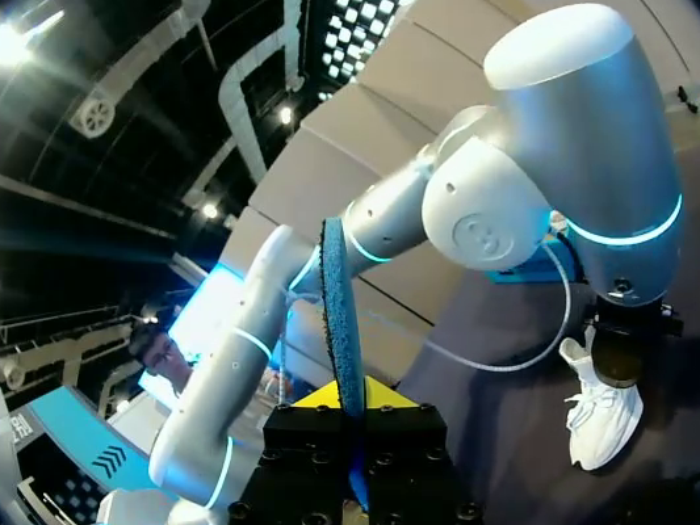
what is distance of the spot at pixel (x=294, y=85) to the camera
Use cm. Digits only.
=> 516
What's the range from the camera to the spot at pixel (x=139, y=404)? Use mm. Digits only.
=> 2086
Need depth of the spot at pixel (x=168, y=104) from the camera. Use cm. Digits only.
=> 315
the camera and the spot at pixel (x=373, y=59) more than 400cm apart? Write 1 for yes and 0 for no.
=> 0
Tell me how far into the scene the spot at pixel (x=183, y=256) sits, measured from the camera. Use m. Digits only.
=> 5.39
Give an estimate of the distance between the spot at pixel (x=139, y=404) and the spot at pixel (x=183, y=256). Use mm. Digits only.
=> 3964
